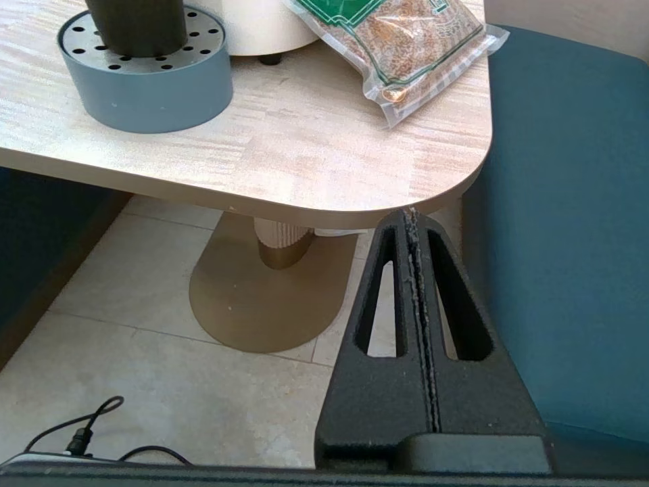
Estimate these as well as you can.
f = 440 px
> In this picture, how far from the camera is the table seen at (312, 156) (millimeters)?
The camera is 341 mm from the table seen at (312, 156).
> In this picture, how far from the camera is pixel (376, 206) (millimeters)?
The camera is 308 mm from pixel (376, 206).
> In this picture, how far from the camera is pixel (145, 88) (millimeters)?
The camera is 324 mm from pixel (145, 88).
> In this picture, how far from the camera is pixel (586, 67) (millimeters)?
The camera is 1058 mm from pixel (586, 67).
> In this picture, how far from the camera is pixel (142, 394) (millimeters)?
The camera is 917 mm from pixel (142, 394).
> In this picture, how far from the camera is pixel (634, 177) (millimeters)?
The camera is 798 mm from pixel (634, 177).
